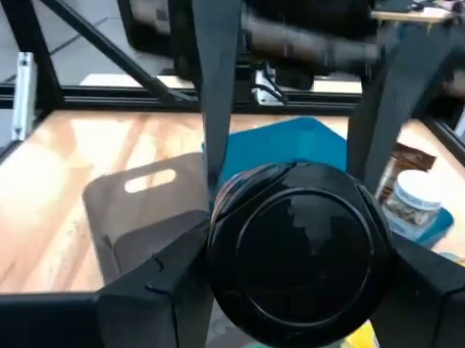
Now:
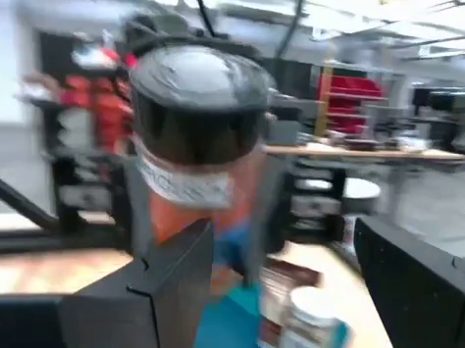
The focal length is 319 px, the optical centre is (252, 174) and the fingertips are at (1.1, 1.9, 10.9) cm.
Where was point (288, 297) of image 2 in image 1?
[393, 179]
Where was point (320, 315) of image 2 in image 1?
[426, 198]
